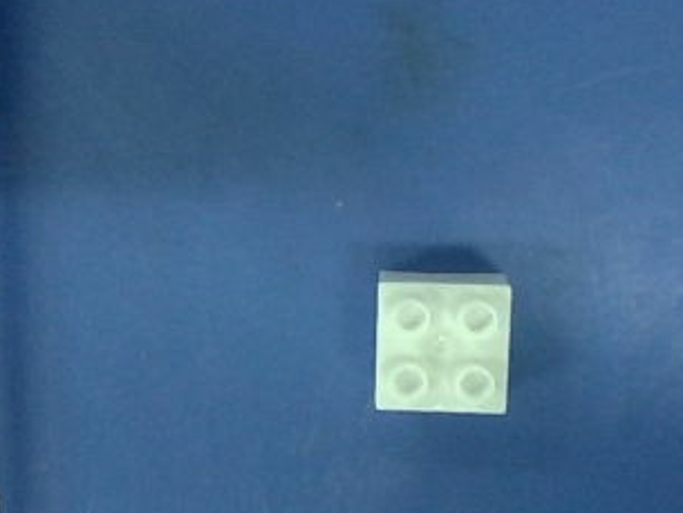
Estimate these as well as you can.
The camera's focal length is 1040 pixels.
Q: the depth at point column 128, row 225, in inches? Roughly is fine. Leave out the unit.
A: 11
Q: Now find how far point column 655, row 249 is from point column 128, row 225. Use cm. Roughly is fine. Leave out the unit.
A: 14
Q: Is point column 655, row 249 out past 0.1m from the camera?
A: yes
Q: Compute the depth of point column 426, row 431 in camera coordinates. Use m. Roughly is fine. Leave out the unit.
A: 0.28
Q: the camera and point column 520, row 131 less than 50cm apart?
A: yes
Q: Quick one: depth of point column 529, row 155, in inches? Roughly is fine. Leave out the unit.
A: 11
